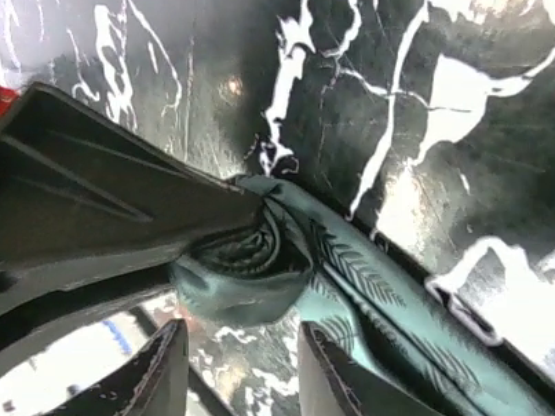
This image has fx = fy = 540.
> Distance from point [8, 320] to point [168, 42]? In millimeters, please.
106
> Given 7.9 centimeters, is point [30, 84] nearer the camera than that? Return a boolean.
False
